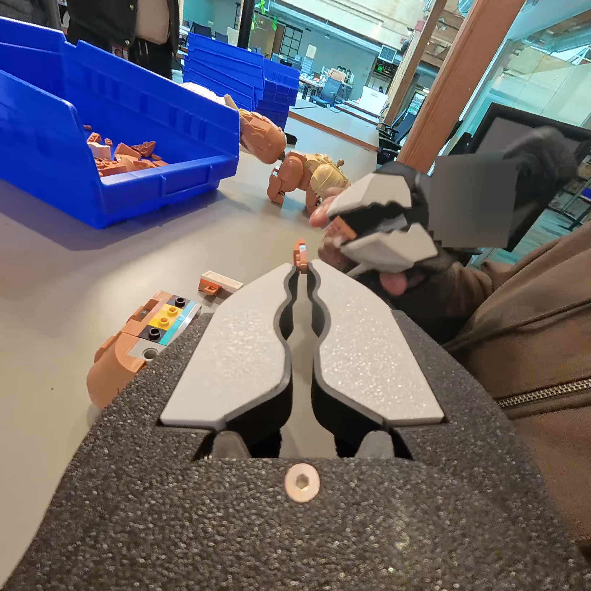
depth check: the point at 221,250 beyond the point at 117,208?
Yep

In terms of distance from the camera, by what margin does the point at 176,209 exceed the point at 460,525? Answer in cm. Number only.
29.0

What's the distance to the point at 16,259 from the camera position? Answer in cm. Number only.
21.4

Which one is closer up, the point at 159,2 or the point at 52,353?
point at 52,353

